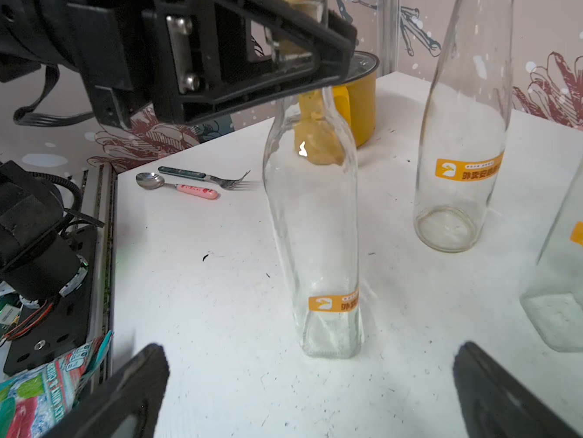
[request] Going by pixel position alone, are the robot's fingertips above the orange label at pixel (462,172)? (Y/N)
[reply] N.
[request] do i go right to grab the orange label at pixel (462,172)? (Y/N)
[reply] Y
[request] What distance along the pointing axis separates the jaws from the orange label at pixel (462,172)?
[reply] It's 18 centimetres.
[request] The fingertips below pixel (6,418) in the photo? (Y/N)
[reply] N.
